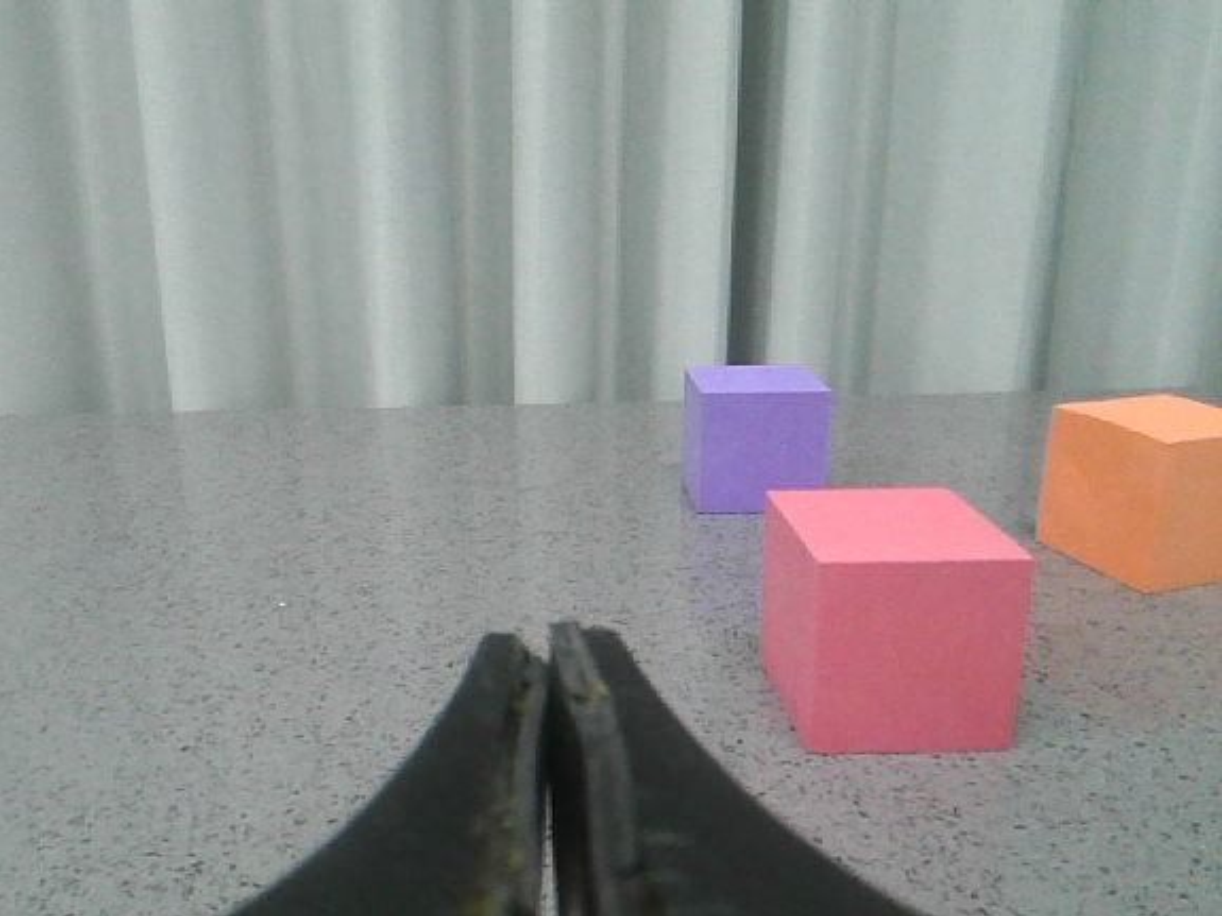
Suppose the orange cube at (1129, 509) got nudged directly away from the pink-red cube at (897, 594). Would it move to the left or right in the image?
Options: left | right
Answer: right
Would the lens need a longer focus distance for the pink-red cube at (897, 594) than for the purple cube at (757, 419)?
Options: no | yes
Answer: no
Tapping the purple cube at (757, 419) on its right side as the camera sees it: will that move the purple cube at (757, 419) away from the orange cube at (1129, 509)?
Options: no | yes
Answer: yes
